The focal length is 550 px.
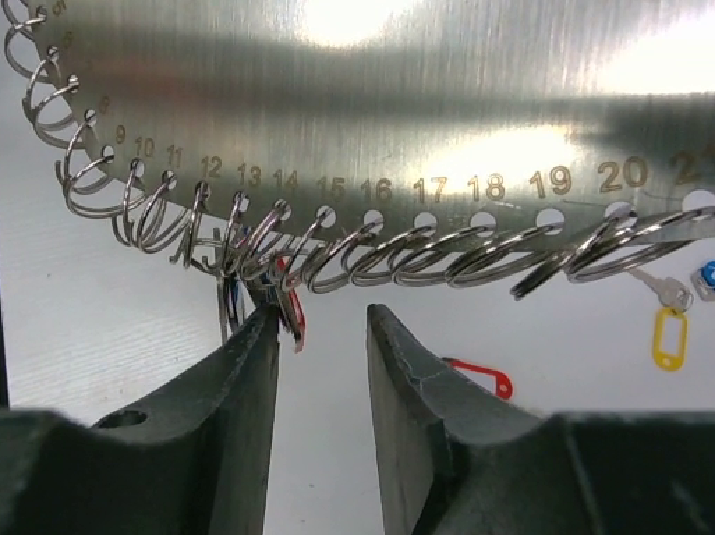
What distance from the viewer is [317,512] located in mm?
337

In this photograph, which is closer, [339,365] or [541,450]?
[541,450]

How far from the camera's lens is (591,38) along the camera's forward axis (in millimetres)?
87

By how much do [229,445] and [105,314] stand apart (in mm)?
336

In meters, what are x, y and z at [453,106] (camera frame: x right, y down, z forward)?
(0.017, -0.029, 0.097)

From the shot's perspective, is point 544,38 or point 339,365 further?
point 339,365

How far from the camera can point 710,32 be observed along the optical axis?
0.266ft

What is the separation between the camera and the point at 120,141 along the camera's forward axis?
117 mm

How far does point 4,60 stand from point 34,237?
0.571ft

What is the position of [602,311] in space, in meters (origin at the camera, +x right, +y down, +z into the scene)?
(0.182, 0.032, 0.413)

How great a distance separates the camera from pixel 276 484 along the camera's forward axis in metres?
0.34

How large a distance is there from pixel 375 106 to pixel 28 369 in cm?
34.4

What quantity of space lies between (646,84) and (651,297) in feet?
1.26

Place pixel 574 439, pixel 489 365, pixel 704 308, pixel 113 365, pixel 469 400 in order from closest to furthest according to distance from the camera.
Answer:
pixel 574 439
pixel 469 400
pixel 113 365
pixel 489 365
pixel 704 308

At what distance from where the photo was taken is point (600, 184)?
0.09 metres

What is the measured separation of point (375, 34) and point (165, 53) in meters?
0.04

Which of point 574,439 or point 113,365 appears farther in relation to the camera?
point 113,365

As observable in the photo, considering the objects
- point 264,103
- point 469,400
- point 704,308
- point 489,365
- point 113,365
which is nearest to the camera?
point 469,400

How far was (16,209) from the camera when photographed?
1.268ft

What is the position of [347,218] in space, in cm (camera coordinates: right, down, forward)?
(-0.2, -0.9, 10.3)

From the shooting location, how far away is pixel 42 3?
0.12 m

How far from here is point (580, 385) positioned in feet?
1.28

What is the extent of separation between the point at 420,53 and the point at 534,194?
32 millimetres
